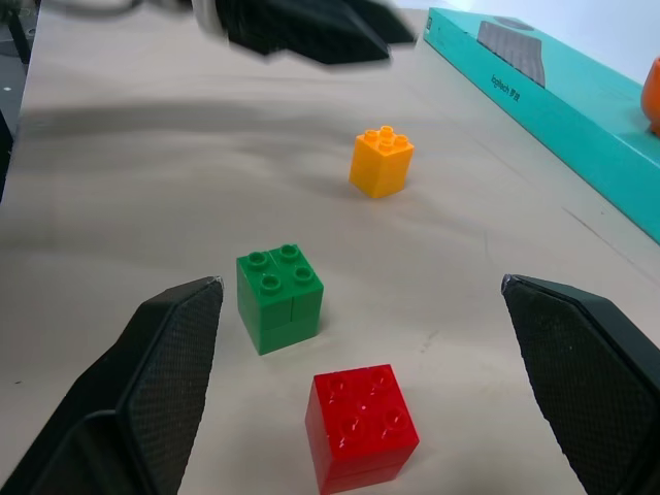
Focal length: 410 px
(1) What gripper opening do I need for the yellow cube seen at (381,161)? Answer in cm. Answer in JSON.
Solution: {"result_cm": 3.9}
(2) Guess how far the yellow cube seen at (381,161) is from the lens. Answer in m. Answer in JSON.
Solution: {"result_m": 0.264}
